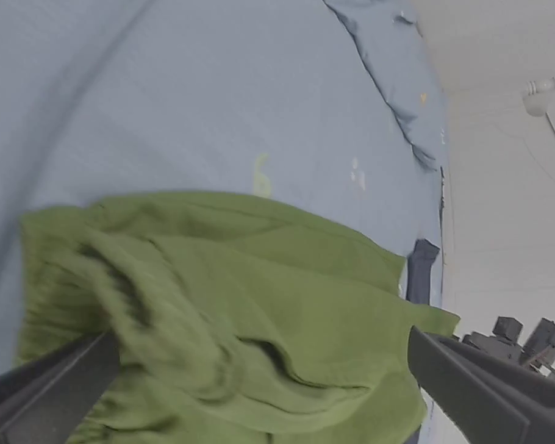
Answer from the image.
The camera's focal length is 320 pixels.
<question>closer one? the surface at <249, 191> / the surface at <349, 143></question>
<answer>Pretty sure it's the surface at <249, 191>.</answer>
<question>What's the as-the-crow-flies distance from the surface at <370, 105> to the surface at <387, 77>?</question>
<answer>I'd say 4 inches.</answer>
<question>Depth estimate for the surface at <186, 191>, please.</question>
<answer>The surface at <186, 191> sits about 7 inches away.</answer>
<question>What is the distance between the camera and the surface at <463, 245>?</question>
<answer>Roughly 38 inches.</answer>
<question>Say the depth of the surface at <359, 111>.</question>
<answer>Somewhere near 17 inches.</answer>
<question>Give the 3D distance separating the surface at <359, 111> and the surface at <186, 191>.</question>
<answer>13 inches</answer>
